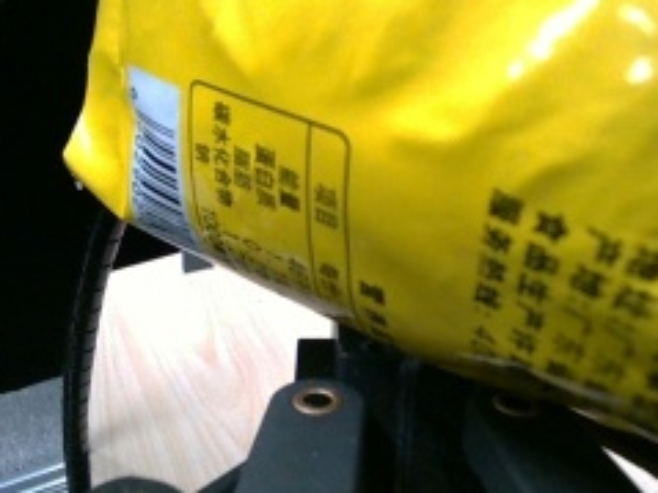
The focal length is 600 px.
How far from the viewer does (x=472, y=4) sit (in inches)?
2.60

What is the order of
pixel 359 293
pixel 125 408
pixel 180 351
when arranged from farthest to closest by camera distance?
pixel 180 351 > pixel 125 408 > pixel 359 293

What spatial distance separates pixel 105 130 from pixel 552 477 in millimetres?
86

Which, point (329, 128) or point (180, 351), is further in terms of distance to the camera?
point (180, 351)

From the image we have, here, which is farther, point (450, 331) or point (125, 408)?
point (125, 408)

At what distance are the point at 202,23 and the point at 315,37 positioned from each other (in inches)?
0.70

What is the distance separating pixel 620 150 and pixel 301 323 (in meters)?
0.301

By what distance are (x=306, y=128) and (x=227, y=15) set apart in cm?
1.8

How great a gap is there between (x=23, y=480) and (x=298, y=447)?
4.097ft

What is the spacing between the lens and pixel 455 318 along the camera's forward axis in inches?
3.10

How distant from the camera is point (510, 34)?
6.4cm

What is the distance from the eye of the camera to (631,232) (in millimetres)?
61

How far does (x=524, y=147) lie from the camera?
0.065m

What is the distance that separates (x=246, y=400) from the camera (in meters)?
0.297

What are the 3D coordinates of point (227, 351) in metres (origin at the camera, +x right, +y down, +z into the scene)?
(-0.057, 0.059, 0.334)

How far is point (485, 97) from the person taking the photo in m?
0.066

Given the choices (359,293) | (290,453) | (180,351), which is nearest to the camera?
(290,453)

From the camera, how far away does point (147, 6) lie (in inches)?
3.40

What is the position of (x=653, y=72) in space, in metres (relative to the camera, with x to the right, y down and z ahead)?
(0.031, -0.016, 0.057)

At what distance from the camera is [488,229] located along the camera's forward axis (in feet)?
0.227

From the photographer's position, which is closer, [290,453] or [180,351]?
[290,453]

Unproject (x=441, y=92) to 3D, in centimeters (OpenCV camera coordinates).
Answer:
(1.3, -1.7, 6.8)

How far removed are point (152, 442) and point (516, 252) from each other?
252 millimetres
